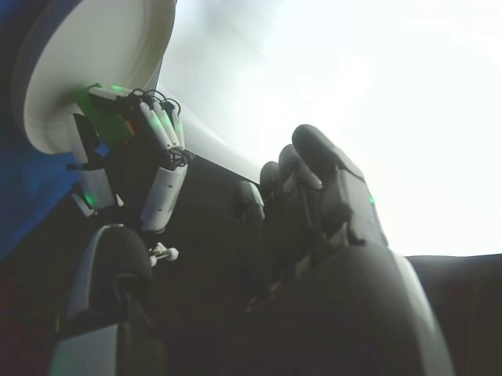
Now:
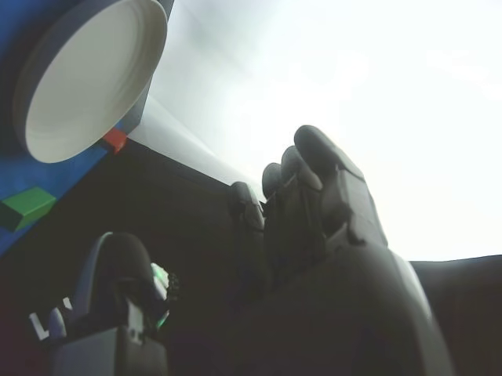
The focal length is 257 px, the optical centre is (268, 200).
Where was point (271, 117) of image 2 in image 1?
[285, 108]
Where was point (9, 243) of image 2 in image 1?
[15, 232]
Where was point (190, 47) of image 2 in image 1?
[201, 32]
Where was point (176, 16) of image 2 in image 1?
out of view
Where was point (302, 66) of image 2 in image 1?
[319, 54]
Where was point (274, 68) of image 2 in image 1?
[290, 56]
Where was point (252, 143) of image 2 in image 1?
[264, 135]
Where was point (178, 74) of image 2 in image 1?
[189, 62]
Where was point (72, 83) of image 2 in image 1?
[75, 69]
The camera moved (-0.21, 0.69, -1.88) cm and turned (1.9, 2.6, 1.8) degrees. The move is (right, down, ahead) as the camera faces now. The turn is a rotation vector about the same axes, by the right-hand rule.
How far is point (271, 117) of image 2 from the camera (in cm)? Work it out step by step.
Same point in image 1: (285, 108)
Lens distortion: small
With the camera's turn undone = (285, 108) rotated by (-1.9, -2.6, -1.8) degrees = (270, 117)
Parallax in x = 270 − 271 = -1 px, too small to triangulate
Depth ≈ 48.2 cm
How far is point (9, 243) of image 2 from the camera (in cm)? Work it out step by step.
Same point in image 1: (15, 232)
Lens distortion: too large to triangulate
Depth ≈ 34.0 cm
